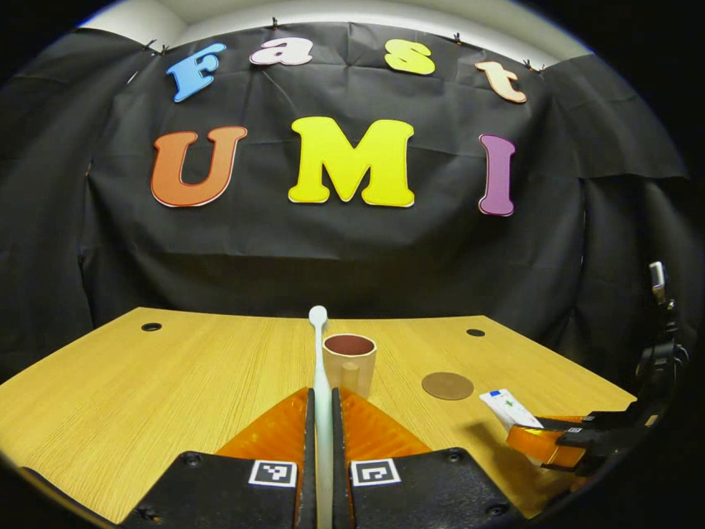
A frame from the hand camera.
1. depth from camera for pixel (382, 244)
696 mm.
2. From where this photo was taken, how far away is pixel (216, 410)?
259 mm.
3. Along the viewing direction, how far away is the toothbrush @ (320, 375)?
143 mm.
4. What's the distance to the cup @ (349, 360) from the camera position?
301 mm.
